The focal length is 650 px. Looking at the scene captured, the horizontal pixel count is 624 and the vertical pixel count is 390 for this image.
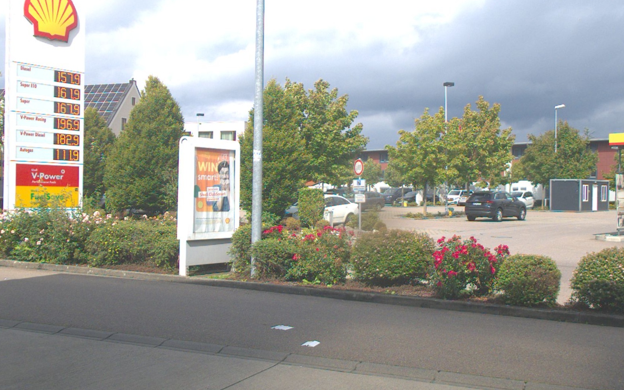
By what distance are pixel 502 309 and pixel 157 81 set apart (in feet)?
92.5

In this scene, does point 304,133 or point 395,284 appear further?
point 304,133

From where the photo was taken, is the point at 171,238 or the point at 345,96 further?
the point at 345,96

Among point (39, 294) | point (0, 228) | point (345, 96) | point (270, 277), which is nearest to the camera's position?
point (39, 294)

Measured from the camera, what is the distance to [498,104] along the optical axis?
4308cm

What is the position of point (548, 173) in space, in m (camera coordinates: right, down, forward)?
(18.62, -1.62, 51.11)

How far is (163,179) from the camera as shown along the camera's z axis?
1253 inches

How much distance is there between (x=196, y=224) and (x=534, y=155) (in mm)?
43721

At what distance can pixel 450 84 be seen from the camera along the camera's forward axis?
1658 inches

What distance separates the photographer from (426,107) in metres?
38.7

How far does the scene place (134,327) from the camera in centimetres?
769

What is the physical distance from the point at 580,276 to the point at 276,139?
18589mm

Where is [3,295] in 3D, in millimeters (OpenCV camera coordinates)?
(-4954, 1542, 10297)

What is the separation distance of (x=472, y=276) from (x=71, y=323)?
18.1ft

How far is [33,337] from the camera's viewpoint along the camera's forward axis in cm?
737

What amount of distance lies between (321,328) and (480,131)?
36.8m

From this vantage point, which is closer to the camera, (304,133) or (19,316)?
(19,316)

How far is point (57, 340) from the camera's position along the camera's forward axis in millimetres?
7137

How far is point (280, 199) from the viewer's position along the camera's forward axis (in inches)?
1056

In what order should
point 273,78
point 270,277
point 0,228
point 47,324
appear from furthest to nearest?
1. point 273,78
2. point 0,228
3. point 270,277
4. point 47,324

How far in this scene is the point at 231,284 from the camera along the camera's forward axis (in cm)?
1122

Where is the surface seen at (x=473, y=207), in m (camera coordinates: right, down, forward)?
(8.97, 0.65, 35.99)

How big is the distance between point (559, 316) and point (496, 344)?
2.04 metres
